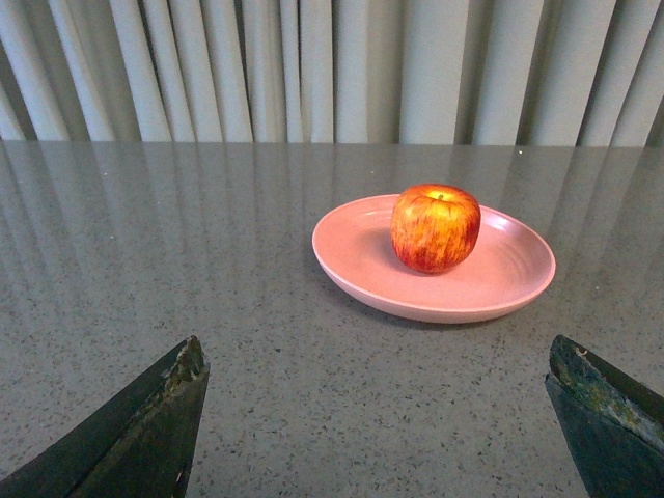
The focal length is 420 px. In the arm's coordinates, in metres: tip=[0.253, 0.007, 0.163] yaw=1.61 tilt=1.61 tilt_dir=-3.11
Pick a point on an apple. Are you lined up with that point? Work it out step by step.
Apple: pixel (436, 227)
Going straight down, the gripper lands: below the picture
Gap right in the picture: about 0.070 m
Gap up in the picture: about 0.194 m
Picture right, in the arm's axes = (cos(yaw), sin(yaw)) = (cos(1.61), sin(1.61)) = (-0.039, 0.999)
Picture up, in the arm's axes = (-sin(yaw), cos(yaw)) = (-0.999, -0.039)
Move = gap right * picture right + gap up * picture up = 0.070 * (-0.039, 0.999) + 0.194 * (-0.999, -0.039) = (-0.197, 0.062) m
Goal = tip + move = (0.253, 0.007) + (-0.197, 0.062) = (0.056, 0.069) m
Distance to move = sqrt((-0.197)^2 + 0.062^2) = 0.207 m
Lined up (within 0.02 m)? 0.207 >= 0.02, so no
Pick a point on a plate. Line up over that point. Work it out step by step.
Plate: pixel (354, 259)
Going straight down, the gripper lands: below the picture
Gap right in the picture: about 0.014 m
Gap up in the picture: about 0.233 m
Picture right, in the arm's axes = (cos(yaw), sin(yaw)) = (cos(1.61), sin(1.61)) = (-0.039, 0.999)
Picture up, in the arm's axes = (-sin(yaw), cos(yaw)) = (-0.999, -0.039)
Move = gap right * picture right + gap up * picture up = 0.014 * (-0.039, 0.999) + 0.233 * (-0.999, -0.039) = (-0.233, 0.005) m
Goal = tip + move = (0.253, 0.007) + (-0.233, 0.005) = (0.020, 0.012) m
Distance to move = sqrt((-0.233)^2 + 0.005^2) = 0.233 m
Lined up before moving (within 0.02 m)? 0.233 >= 0.02, so no
